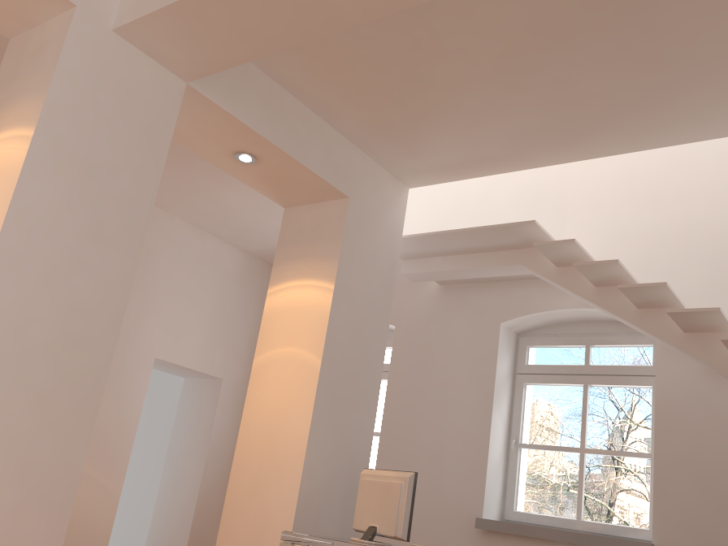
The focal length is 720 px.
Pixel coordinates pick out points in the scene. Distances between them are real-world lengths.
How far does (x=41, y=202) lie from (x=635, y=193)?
459 centimetres

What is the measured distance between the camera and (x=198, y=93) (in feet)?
13.4

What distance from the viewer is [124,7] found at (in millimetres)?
3620

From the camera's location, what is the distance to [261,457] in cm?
478

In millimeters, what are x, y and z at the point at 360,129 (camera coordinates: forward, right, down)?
(4992, -25, -996)

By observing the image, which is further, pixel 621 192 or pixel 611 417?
pixel 611 417

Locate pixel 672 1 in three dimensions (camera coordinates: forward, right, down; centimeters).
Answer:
(339, 146, -129)

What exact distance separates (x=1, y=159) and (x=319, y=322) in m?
2.24

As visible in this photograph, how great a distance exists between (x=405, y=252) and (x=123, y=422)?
300cm

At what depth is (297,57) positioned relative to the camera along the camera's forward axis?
429 centimetres

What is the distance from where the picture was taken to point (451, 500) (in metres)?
5.98

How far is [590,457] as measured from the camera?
7.51 meters

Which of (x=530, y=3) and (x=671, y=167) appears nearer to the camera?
(x=530, y=3)

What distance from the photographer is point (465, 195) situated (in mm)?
6969

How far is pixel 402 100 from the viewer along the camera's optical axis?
15.0 ft

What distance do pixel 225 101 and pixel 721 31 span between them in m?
2.67

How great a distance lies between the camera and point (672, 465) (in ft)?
16.7

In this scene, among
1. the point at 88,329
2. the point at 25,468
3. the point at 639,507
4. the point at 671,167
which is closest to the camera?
the point at 25,468

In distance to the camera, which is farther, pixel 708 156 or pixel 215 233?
pixel 215 233

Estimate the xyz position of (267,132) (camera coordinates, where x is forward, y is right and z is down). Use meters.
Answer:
(4.49, -0.60, -0.88)

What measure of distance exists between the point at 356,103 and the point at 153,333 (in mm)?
3398

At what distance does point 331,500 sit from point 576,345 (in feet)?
8.57

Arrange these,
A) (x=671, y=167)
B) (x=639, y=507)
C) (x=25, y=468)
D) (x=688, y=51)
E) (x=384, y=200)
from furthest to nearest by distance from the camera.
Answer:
(x=639, y=507) → (x=671, y=167) → (x=384, y=200) → (x=688, y=51) → (x=25, y=468)
